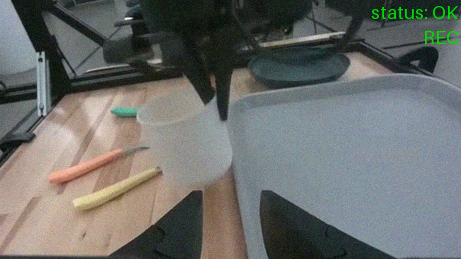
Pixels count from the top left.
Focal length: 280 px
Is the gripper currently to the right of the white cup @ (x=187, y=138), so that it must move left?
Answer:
Yes.
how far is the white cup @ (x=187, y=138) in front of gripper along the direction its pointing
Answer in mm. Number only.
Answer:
146
